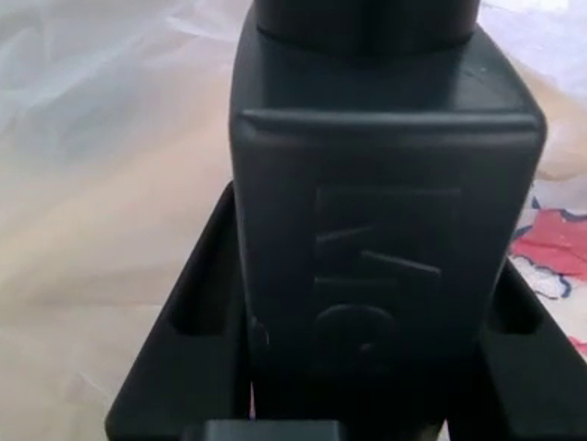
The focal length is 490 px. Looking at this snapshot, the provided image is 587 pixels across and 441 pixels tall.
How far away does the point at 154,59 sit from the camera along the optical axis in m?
0.14

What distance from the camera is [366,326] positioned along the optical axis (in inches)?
2.65

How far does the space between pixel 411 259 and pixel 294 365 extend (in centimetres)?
2.5

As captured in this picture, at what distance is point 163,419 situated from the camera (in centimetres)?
6.6

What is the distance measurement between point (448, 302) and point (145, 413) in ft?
0.14

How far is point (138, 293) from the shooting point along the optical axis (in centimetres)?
14.5

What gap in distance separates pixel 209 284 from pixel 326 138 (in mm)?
46

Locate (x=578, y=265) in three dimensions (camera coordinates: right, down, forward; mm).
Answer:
(103, 16, 176)

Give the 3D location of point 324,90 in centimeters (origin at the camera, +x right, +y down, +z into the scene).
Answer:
(0.3, -1.4, 5.4)

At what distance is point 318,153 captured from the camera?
0.170ft

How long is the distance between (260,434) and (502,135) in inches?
1.74

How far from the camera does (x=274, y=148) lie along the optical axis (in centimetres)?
5.2

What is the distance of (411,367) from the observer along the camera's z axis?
2.87 inches

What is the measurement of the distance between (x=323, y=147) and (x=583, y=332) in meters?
0.14

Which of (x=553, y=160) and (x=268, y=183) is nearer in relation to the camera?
(x=268, y=183)

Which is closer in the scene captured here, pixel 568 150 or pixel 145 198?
pixel 145 198

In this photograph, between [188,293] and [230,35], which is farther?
[230,35]

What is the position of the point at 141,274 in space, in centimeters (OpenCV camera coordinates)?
(-4.5, 1.6, 14.6)

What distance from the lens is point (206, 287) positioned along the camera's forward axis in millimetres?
88

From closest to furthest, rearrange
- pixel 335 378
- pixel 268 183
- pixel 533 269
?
pixel 268 183, pixel 335 378, pixel 533 269

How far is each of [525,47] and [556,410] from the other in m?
0.16

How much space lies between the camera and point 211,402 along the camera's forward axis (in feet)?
0.22

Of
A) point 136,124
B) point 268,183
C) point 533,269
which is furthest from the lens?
point 533,269
